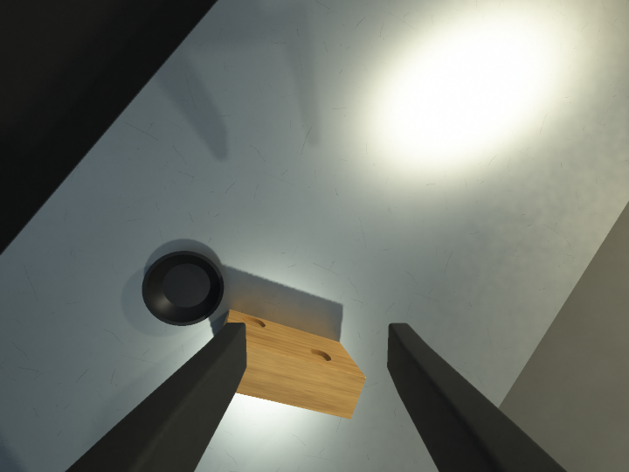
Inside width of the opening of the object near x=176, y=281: 7 centimeters
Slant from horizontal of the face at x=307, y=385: 0 deg
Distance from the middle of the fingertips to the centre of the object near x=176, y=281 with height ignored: 9 centimeters
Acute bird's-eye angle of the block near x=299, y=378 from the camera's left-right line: 22 deg
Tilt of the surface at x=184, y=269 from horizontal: 0 deg
